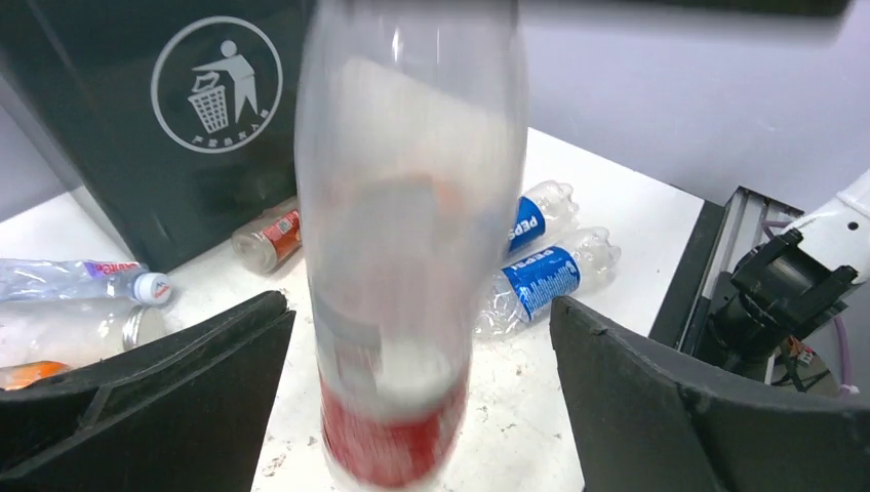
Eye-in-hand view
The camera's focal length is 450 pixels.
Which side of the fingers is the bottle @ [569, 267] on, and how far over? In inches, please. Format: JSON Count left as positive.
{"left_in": -6.0}
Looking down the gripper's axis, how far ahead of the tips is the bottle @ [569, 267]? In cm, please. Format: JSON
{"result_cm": 21.2}
